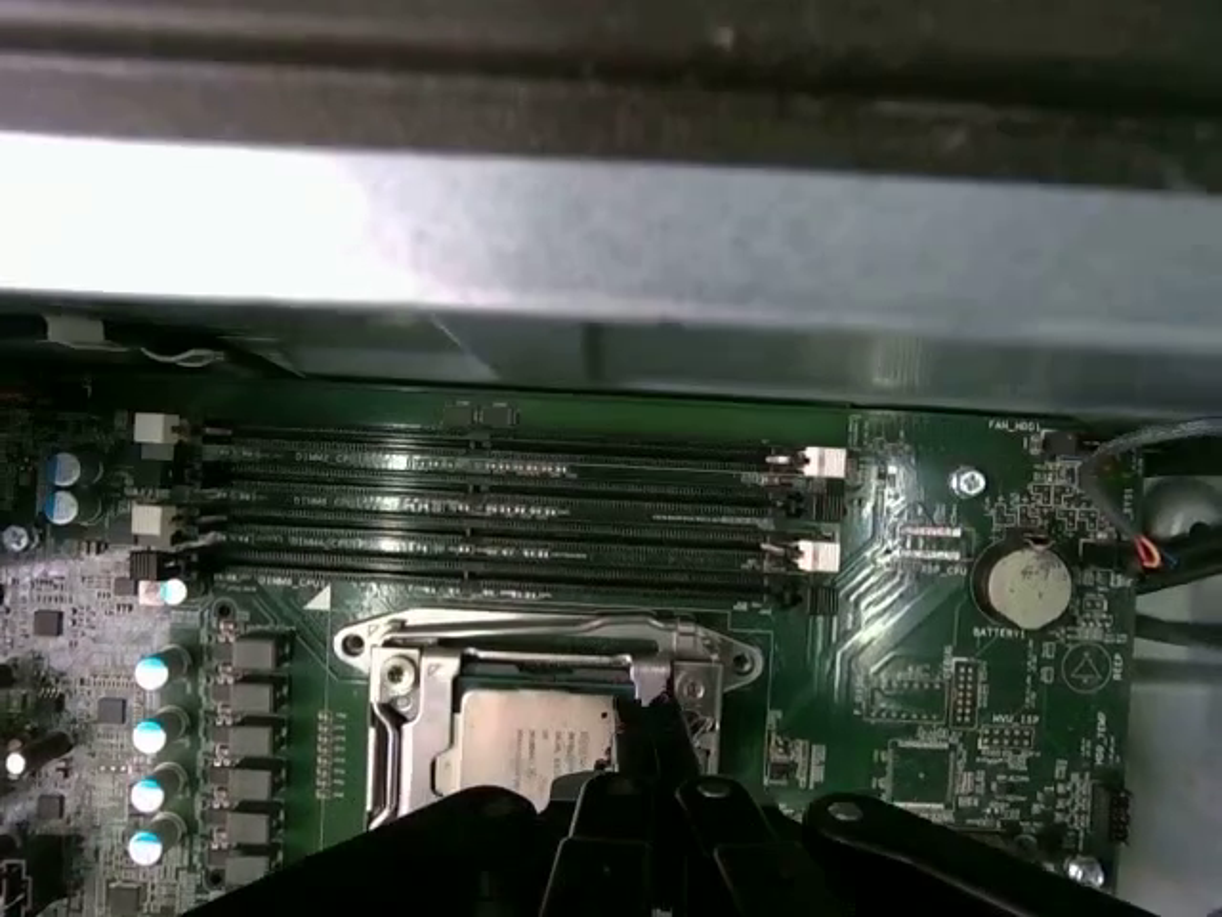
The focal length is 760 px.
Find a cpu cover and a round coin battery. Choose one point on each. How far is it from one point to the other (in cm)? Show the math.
Cpu cover: at (554, 661), depth ≈ 17.9 cm
Round coin battery: at (1033, 583), depth ≈ 17.7 cm
Offset across the image ≈ 11.4 cm
Depth offset = 17.9 − 17.7 = 0.2 cm
Straight-line distance = √(offset across the image² + depth offset²) = √(11.4² + 0.2²) = 11.4 cm
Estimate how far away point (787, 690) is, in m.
0.18
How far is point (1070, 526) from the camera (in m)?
0.18
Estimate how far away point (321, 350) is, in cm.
16.3
